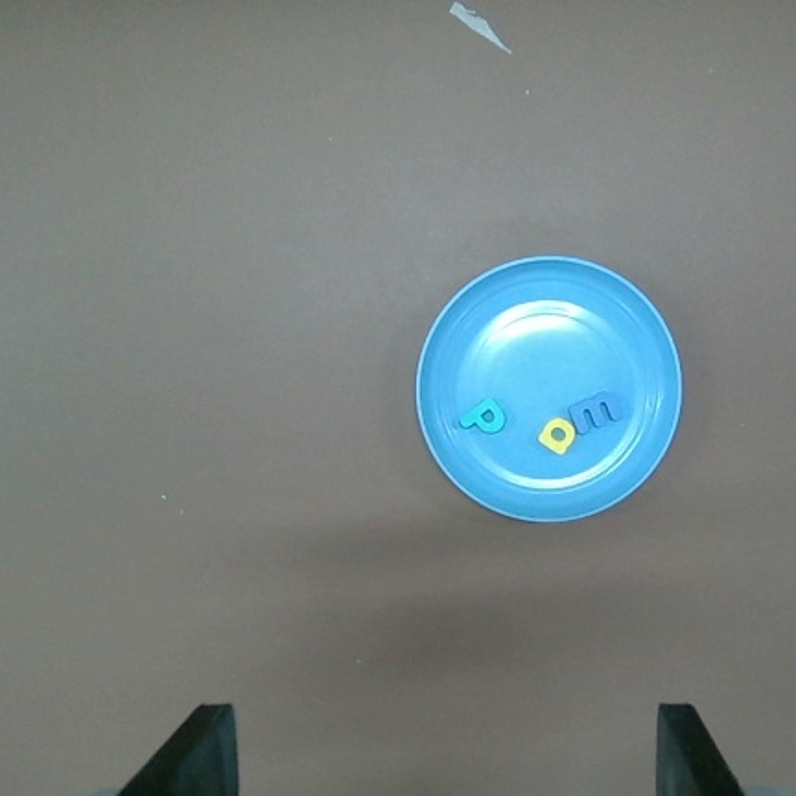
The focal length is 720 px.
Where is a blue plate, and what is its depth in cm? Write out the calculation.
Position in the image: (551, 387)
Edge pixels: (455, 482), (642, 295)
Apparent span = sqrt((642 - 455)**2 + (482 - 295)**2) = 264 px
Physical span ~ 19.5 cm
Distance from the camera = focal length * physical span / apparent span = 720 * 19.5 / 264 = 53.2 cm
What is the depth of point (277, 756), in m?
0.588
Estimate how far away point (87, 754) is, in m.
0.585
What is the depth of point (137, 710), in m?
0.581
